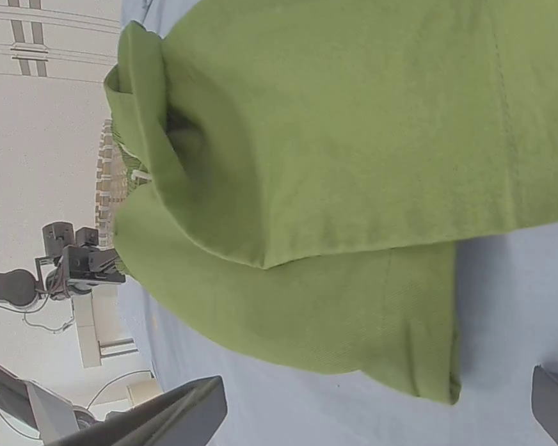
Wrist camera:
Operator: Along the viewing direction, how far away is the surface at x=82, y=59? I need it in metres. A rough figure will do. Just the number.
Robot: 1.95
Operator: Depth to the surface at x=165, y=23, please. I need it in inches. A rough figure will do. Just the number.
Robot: 22
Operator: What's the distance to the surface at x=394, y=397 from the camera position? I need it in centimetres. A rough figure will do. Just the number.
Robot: 12
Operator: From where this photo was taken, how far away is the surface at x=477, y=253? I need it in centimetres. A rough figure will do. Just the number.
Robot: 9
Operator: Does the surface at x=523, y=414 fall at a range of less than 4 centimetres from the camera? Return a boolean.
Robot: False
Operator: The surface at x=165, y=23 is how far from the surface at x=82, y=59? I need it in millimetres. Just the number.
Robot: 1896
